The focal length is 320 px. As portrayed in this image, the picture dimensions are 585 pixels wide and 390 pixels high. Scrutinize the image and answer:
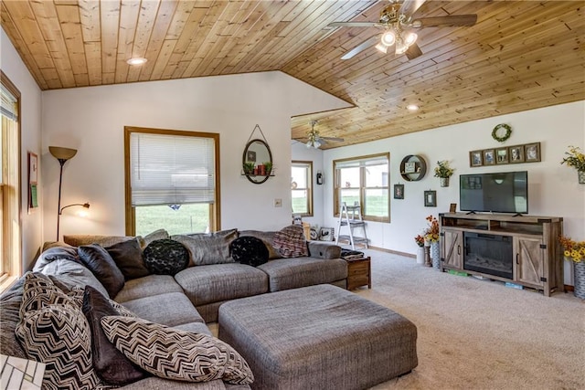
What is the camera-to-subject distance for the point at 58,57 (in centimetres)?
261

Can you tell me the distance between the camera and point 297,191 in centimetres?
823

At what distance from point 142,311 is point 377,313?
1.68 meters

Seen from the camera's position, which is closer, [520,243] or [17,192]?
[17,192]

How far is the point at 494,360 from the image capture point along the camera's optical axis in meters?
2.48

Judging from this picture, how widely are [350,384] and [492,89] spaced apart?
3964 millimetres

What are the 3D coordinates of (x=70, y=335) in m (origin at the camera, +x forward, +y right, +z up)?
(1.15, -0.79, -0.50)

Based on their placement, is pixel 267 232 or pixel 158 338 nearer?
pixel 158 338

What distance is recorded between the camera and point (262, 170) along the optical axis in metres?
4.51

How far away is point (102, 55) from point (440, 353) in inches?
148

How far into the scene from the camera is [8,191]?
7.83 ft

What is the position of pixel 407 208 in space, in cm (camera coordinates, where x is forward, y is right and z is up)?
(637, 228, -27)

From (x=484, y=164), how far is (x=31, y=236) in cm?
581

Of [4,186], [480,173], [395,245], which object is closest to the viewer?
[4,186]

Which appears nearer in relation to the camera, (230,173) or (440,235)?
(230,173)

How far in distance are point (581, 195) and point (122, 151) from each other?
565cm

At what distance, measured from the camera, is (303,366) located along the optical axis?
71.3 inches

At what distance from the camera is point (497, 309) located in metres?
3.55

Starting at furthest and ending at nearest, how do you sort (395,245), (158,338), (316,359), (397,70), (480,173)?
(395,245), (480,173), (397,70), (316,359), (158,338)

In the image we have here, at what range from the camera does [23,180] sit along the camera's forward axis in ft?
8.46

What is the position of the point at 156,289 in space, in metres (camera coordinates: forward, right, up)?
(2.86, -1.21, -0.84)

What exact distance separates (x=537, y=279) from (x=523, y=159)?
165 cm

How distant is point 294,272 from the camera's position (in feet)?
11.6
